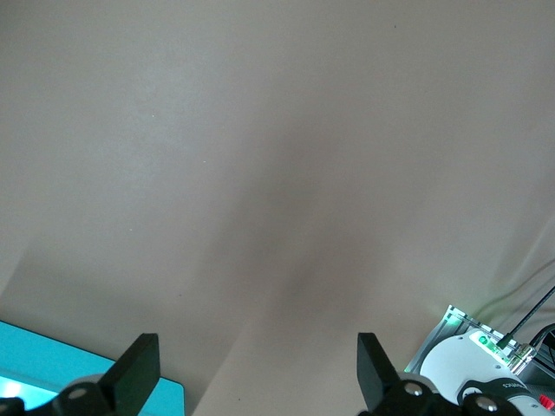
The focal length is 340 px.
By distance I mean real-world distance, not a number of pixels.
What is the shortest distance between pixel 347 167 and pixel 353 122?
0.231 feet

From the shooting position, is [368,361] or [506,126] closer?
[368,361]

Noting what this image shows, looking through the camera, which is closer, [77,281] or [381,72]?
[77,281]

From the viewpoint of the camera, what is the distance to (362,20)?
1.621ft

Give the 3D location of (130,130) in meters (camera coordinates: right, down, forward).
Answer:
(-0.205, -0.111, 0.458)

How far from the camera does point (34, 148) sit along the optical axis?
0.438 meters

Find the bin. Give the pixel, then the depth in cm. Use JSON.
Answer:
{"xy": [52, 368], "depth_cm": 44.6}

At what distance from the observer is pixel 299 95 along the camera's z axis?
49.8 centimetres

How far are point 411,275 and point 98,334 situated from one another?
0.531 m

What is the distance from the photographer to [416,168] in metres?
0.565

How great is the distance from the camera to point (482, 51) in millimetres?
546

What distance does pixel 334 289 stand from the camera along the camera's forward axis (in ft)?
1.903

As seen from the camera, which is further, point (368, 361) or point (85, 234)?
point (85, 234)

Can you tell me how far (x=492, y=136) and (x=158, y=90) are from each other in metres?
0.556

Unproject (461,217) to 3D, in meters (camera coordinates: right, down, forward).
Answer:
(0.330, 0.011, 0.607)

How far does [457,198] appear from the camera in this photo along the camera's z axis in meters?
0.596

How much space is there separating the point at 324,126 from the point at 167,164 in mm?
240

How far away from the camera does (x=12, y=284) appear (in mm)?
468
